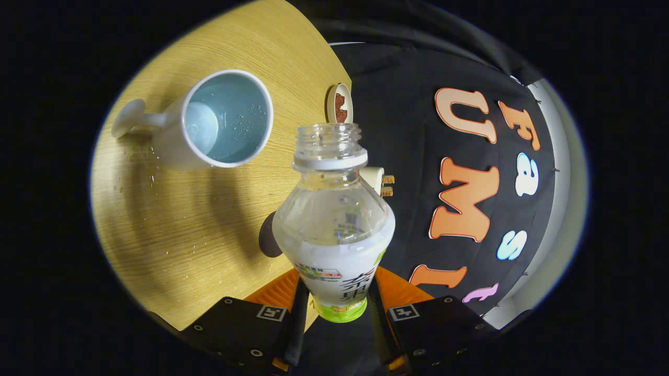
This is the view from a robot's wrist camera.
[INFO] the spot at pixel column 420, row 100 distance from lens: 59.9 cm
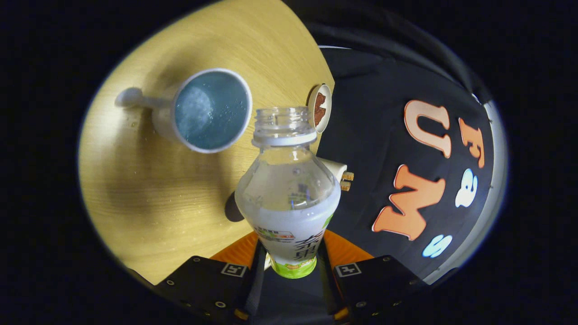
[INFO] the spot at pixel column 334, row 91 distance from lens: 69.4 cm
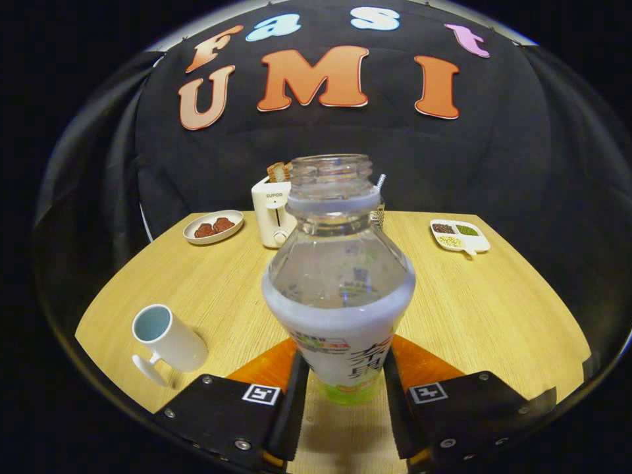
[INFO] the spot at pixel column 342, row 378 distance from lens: 9.6 cm
